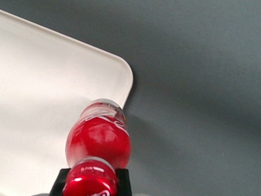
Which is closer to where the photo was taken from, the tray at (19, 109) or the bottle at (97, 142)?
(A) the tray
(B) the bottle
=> B
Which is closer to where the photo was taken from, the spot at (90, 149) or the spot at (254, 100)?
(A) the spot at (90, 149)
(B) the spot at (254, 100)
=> A
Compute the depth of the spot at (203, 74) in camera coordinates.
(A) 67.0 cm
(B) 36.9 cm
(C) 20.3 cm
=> B
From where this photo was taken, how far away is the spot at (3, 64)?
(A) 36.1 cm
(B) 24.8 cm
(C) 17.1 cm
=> A
